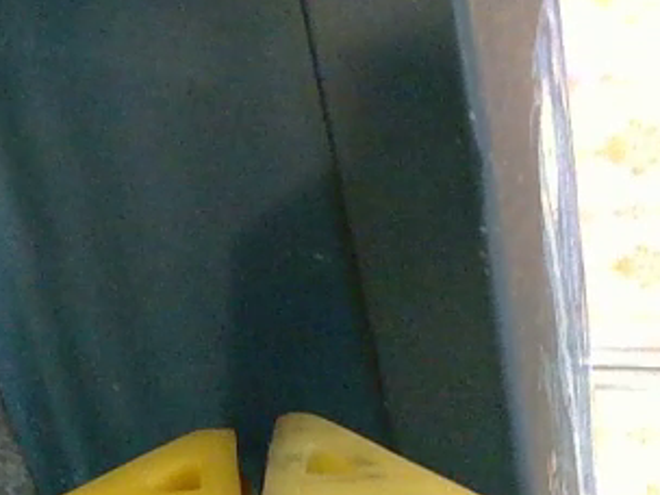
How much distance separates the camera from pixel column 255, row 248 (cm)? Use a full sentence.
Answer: Along the camera's viewing axis, pixel column 255, row 248 is 9.3 cm out.
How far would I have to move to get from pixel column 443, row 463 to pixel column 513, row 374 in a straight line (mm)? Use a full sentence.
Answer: Measured point to point, pixel column 443, row 463 and pixel column 513, row 374 are 16 mm apart.
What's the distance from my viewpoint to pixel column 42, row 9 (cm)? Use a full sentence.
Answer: The camera sees pixel column 42, row 9 at a depth of 8.6 cm.
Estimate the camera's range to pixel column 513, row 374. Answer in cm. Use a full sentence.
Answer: The camera sees pixel column 513, row 374 at a depth of 9.2 cm.
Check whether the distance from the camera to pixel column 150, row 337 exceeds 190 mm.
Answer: nope
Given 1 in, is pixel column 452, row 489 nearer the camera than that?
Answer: nope
